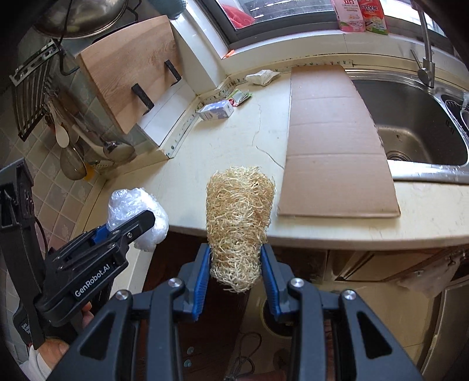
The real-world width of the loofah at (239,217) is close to 0.039 m.
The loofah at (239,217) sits 0.109 m from the camera.
